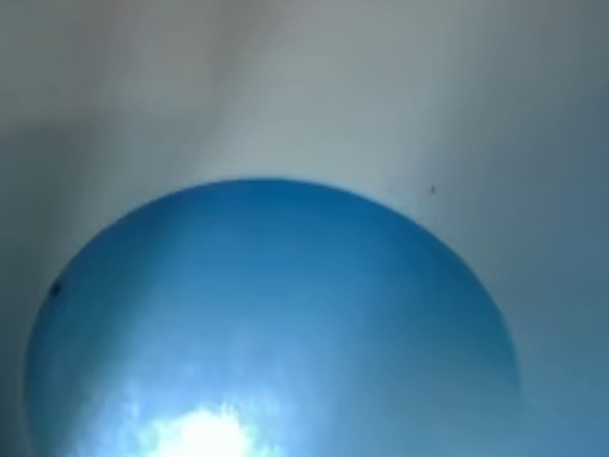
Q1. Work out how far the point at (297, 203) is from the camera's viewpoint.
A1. I'd say 7.5 cm.

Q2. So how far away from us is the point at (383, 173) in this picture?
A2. That's 7.4 cm.

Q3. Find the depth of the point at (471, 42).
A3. It's about 7.0 cm away.

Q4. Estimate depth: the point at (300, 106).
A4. Its depth is about 7.2 cm.

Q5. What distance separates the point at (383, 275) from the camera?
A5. 7.7 cm from the camera.

